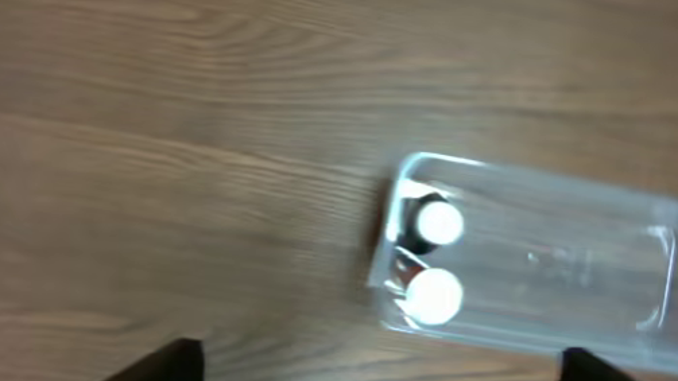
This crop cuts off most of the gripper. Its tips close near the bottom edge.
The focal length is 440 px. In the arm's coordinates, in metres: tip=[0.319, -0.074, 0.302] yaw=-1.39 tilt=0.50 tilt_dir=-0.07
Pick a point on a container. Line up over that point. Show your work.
Container: at (597, 267)
Where the gripper would land: (334, 253)
Offset right in the picture ≈ 0.262 m
Offset up in the picture ≈ -0.015 m
Picture right, in the arm's axes = (cos(yaw), sin(yaw)) = (cos(-1.39), sin(-1.39)) = (0.180, -0.984)
Picture up, in the arm's axes = (-sin(yaw), cos(yaw)) = (0.984, 0.180)
Move = offset right * picture right + offset up * picture up = 0.262 * (0.180, -0.984) + (-0.015) * (0.984, 0.180) = (0.032, -0.261) m
Target = tip + move = (0.319, -0.074) + (0.032, -0.261) = (0.351, -0.335) m
Distance to move = sqrt(0.032^2 + (-0.261)^2) = 0.263 m
Lined up to begin with (within 0.02 m)? 0.263 >= 0.02, so no
